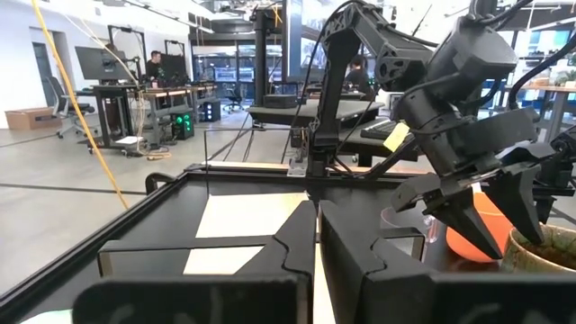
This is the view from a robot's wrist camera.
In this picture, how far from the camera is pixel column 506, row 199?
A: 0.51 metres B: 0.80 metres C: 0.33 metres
C: 0.33 metres
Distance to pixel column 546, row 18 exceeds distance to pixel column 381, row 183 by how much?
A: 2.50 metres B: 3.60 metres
B: 3.60 metres
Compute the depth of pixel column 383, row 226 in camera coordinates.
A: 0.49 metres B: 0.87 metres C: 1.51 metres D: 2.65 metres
A: 0.49 metres
